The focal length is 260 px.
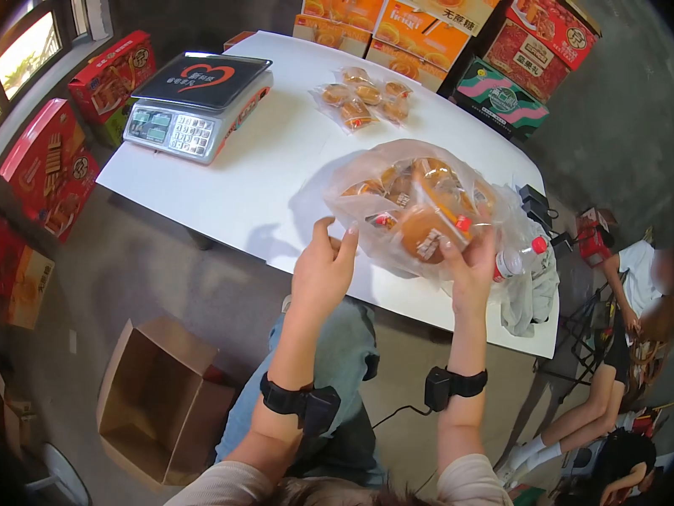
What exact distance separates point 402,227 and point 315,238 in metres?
0.107

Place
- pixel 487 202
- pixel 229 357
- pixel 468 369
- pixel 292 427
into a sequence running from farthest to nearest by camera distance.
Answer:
pixel 229 357, pixel 487 202, pixel 468 369, pixel 292 427

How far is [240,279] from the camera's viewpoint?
89.3 centimetres

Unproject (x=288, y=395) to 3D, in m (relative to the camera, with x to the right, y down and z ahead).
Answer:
(-0.057, 0.166, 0.265)

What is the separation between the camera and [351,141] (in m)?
0.631

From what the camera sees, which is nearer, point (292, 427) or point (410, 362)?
point (292, 427)

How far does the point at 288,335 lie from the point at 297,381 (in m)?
0.057

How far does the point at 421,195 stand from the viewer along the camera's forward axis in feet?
0.941

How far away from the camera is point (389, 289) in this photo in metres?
0.516

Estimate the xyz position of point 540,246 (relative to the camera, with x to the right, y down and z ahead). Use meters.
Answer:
(0.384, -0.010, 0.379)

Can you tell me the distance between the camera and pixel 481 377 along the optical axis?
29.5cm

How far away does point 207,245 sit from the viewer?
2.984 feet

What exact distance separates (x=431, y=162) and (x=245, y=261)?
2.430 feet

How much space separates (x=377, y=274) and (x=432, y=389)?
264mm

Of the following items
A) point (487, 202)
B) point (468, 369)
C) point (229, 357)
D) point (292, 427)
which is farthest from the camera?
point (229, 357)

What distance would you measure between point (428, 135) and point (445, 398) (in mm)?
711

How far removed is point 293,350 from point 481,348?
0.798 feet

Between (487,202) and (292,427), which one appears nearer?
(292,427)

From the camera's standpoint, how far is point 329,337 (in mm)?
341

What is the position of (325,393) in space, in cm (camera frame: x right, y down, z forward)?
(-1.4, 16.2, 26.7)

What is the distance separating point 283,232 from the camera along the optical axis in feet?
1.658

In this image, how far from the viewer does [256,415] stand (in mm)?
272
